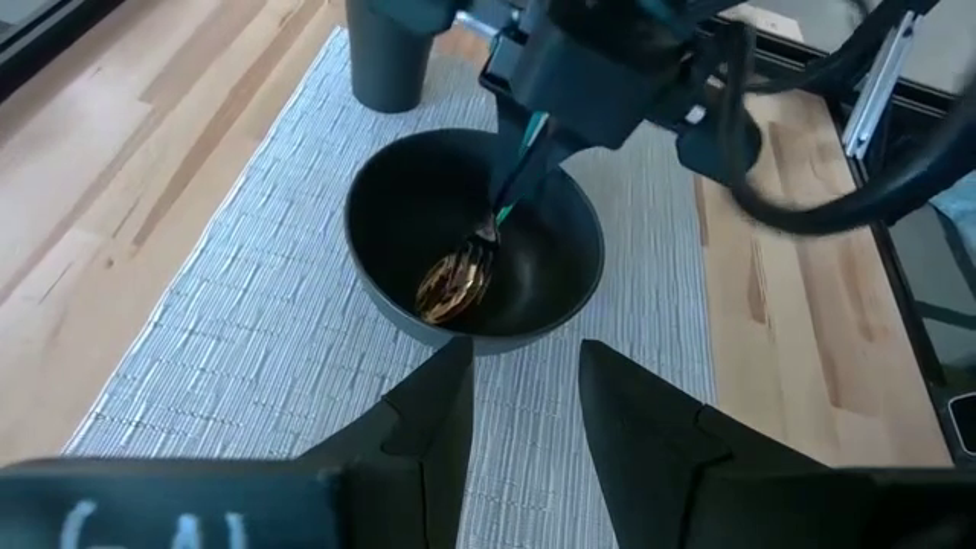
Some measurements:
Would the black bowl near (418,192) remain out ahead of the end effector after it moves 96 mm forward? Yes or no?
Yes.

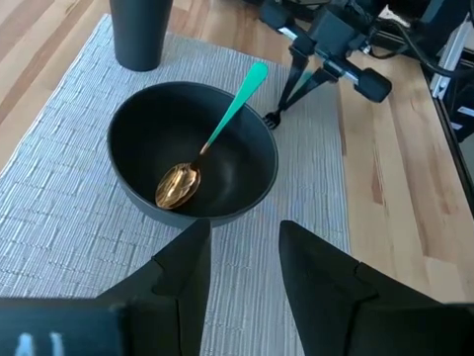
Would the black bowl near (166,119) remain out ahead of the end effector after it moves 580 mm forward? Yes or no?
No.

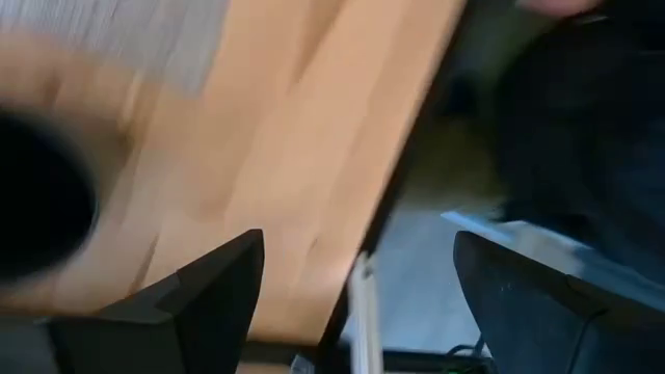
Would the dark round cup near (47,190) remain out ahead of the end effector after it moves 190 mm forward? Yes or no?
No.

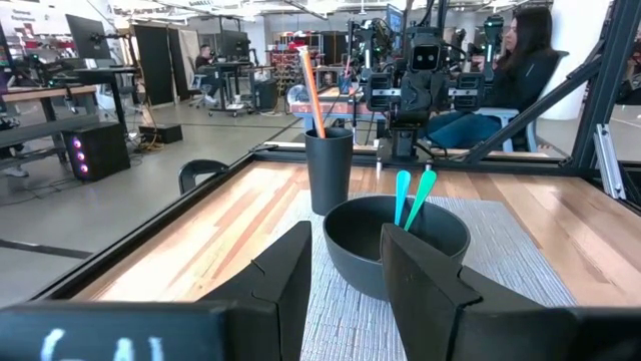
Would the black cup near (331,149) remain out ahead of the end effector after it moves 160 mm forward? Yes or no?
Yes.

